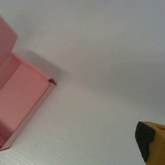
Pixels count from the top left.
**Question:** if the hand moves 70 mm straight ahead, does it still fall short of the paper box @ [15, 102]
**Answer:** yes

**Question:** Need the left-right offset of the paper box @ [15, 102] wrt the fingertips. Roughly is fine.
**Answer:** left: 100 mm

